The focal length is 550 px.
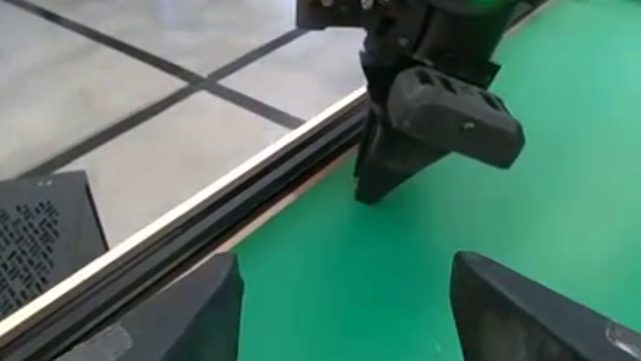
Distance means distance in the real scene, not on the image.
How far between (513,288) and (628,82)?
1.462 feet

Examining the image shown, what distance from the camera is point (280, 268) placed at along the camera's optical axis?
0.972 ft

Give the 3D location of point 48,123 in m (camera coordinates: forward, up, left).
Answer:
(1.803, 0.191, 0.910)

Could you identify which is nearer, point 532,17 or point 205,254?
point 205,254

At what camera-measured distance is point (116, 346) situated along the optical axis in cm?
6.7

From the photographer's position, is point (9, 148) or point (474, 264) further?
point (9, 148)

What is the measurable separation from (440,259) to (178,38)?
220.5cm

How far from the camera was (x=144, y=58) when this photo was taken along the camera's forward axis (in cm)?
216.5

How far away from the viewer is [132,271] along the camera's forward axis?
0.885ft

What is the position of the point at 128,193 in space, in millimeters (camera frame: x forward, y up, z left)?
(1536, -36, 543)

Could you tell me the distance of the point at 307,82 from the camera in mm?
2023

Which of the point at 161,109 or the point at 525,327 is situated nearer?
the point at 525,327

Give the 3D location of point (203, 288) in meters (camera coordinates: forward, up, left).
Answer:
(0.087, -0.017, 0.019)

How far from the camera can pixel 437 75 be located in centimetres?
26.2

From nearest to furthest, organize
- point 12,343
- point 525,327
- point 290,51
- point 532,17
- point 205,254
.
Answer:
point 525,327 < point 12,343 < point 205,254 < point 532,17 < point 290,51

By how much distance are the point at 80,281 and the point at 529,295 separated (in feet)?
0.753

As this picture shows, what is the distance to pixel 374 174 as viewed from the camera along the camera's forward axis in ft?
1.057

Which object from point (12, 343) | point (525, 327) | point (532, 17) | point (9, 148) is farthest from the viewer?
point (9, 148)

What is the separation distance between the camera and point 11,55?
217.6 centimetres

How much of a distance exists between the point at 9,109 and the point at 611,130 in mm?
1959

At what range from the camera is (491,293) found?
0.089 m

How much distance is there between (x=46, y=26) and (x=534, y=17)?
2.365 m

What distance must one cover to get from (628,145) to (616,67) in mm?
124
